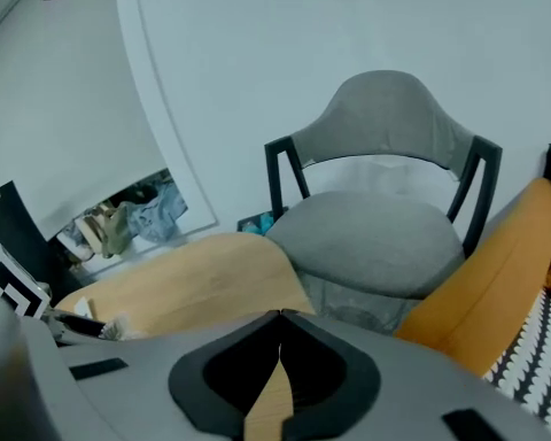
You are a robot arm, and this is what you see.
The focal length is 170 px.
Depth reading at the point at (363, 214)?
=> The scene depth at the point at (363, 214) is 39 cm.
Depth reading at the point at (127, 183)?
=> The scene depth at the point at (127, 183) is 85 cm.
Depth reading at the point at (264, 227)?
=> The scene depth at the point at (264, 227) is 75 cm.
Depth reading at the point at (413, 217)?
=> The scene depth at the point at (413, 217) is 33 cm.
